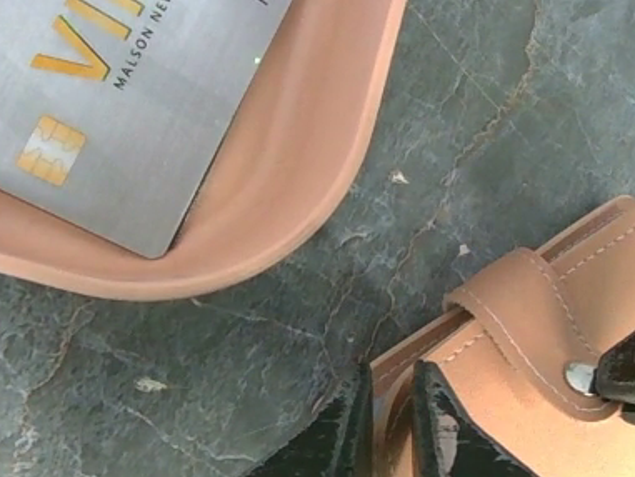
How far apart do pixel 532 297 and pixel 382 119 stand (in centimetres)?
5.4

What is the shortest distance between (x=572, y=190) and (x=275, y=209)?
0.311ft

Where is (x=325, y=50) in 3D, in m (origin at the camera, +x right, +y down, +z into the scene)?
(0.002, -0.038, 0.150)

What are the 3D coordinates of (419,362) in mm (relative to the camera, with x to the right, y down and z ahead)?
(21, 25, 143)

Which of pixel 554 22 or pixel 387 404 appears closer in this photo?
pixel 387 404

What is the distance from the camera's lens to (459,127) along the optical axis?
0.178 meters

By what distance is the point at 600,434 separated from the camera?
166mm

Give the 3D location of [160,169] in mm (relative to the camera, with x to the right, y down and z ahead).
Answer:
(-30, -13, 147)

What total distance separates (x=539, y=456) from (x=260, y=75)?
4.14 inches

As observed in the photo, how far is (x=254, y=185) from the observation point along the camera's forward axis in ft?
0.487

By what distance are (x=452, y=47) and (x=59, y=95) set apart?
91mm

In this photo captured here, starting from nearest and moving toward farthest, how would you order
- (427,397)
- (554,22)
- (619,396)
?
1. (427,397)
2. (619,396)
3. (554,22)

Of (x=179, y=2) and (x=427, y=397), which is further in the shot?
(x=179, y=2)

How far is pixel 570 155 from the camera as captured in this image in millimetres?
189

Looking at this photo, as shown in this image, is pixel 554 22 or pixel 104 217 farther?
pixel 554 22

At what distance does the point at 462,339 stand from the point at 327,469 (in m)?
0.073

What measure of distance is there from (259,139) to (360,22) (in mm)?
32

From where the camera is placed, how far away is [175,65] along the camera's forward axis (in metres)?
0.149

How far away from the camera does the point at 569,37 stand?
0.190m

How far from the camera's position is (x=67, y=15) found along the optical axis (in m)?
0.143

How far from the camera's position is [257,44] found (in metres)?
0.154

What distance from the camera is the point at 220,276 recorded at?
112mm

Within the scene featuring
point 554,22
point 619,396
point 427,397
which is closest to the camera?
point 427,397
